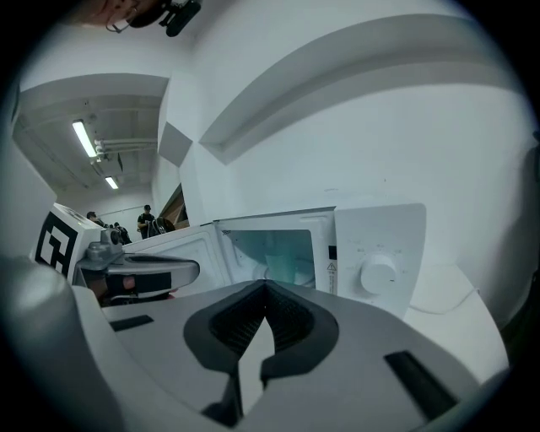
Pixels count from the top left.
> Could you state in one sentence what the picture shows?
The picture shows a gripper facing an open white appliance that resembles a microwave, with a few people in the distance on the left.
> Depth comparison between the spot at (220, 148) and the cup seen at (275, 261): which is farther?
the spot at (220, 148)
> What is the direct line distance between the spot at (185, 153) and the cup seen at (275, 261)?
approximately 0.874 m
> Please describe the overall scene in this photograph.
A wide-angle view shows a grey and black gripper in front of a white microwave-like appliance with its door open, set on a white surface. A pale, translucent greenish object is inside the appliance, and another device bearing a black-and-white marker is on the left. In the background, people are visible beyond an opening, in a room with ceiling lights.
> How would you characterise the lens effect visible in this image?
Strong fisheye distortion with dark corners.
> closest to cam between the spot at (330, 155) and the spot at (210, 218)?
the spot at (330, 155)
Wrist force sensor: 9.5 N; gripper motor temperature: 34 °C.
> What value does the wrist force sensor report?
The wrist force sensor reports 9.5 N.
